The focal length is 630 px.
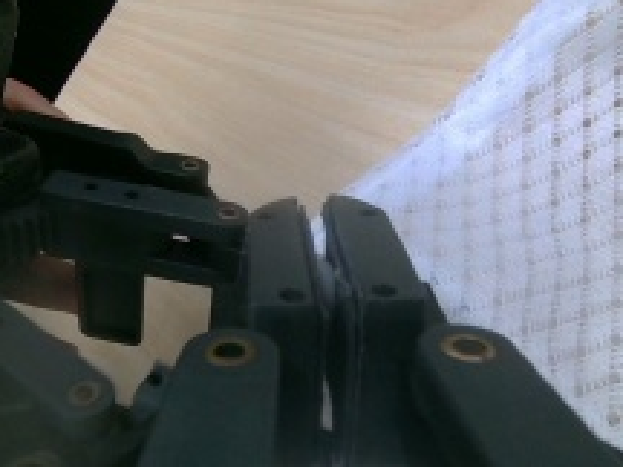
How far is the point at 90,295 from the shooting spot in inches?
6.22

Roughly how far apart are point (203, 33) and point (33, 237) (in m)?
0.183

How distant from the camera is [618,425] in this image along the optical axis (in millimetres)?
133

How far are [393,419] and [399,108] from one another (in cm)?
13.9

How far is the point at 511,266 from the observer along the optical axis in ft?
0.523

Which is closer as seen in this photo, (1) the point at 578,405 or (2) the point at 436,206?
(1) the point at 578,405

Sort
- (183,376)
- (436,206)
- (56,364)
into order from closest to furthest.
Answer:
(183,376)
(56,364)
(436,206)

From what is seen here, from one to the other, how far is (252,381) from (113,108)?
28.4cm

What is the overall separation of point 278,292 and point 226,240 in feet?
0.222

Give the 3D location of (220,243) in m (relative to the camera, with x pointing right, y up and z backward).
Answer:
(-0.021, -0.002, -0.144)

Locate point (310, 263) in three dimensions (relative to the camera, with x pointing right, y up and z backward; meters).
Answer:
(0.000, -0.004, -0.086)

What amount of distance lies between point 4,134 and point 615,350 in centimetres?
14.8

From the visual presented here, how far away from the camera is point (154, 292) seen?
242 millimetres

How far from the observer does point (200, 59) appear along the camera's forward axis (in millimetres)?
285

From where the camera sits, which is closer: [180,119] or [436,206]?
[436,206]

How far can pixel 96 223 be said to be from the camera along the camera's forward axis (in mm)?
142

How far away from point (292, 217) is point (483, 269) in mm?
80

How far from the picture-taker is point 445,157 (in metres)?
0.180

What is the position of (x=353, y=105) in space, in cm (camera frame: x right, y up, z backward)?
(1.4, 4.4, -21.5)

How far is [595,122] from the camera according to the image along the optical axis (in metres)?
0.155

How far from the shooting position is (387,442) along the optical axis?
0.262 ft

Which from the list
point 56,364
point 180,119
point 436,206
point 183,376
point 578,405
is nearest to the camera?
point 183,376

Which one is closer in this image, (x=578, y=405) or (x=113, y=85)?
(x=578, y=405)
